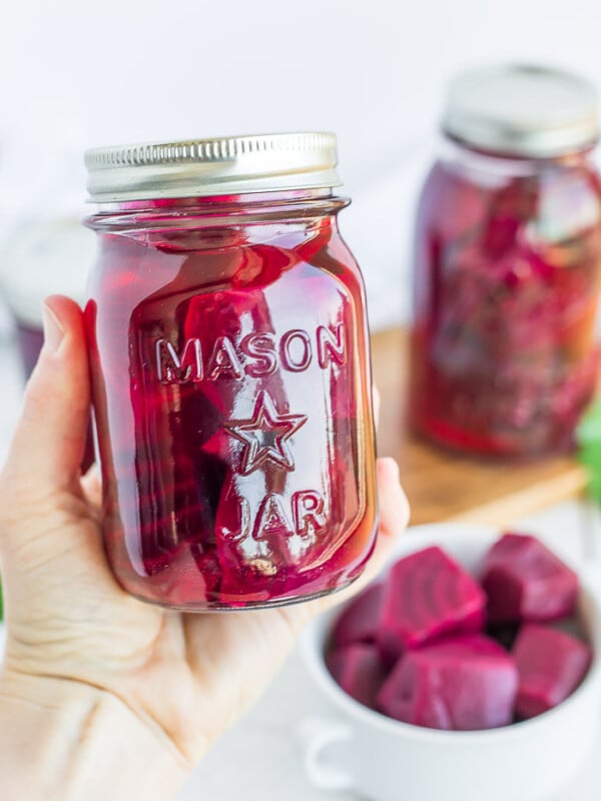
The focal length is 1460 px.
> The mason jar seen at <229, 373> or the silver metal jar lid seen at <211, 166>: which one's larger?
the mason jar
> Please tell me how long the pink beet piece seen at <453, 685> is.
1.9 inches
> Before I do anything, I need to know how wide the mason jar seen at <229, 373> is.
3.1 inches
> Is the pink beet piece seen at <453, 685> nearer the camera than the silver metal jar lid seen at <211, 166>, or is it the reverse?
the silver metal jar lid
